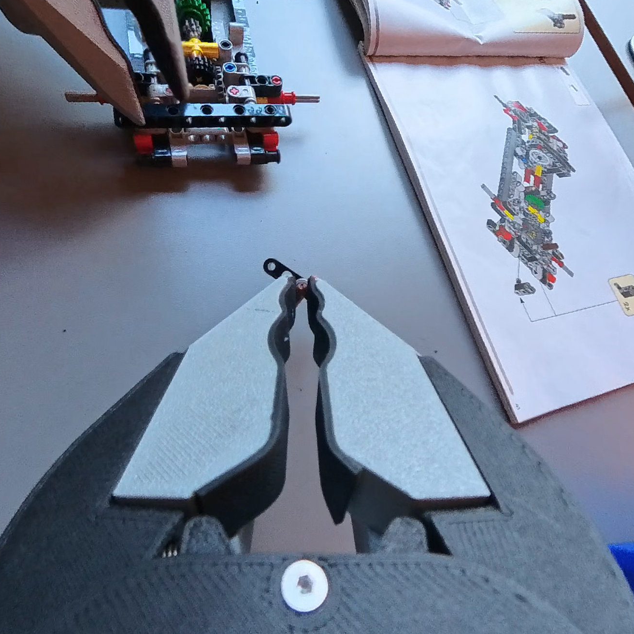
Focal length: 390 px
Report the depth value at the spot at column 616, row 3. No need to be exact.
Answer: 16 inches
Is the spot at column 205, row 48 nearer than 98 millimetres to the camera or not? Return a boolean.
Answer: false
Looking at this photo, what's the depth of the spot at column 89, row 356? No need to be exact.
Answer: 7 inches
